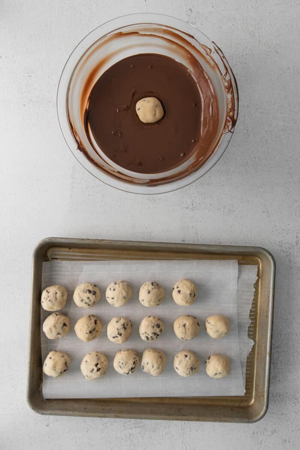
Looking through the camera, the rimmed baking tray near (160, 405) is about 84 centimeters away.
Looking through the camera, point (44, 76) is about 85 centimeters away.
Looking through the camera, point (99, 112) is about 76 centimeters away.
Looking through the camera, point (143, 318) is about 84 centimeters away.
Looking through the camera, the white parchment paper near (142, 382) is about 84 centimeters away.
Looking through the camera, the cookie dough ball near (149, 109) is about 74 centimeters away.
